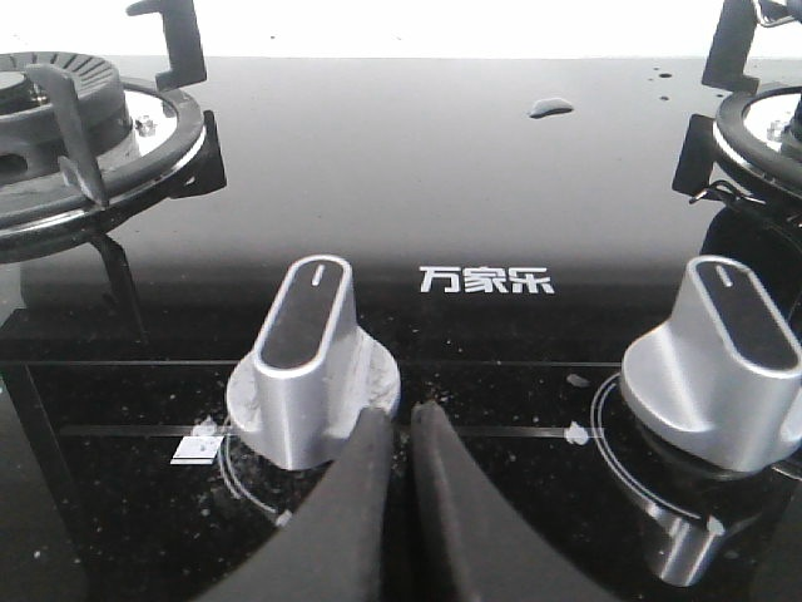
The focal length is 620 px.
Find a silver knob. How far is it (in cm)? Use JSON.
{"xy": [310, 364], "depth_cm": 12.6}
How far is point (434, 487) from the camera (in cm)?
8.5
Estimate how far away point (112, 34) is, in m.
0.518
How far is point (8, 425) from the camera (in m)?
0.167
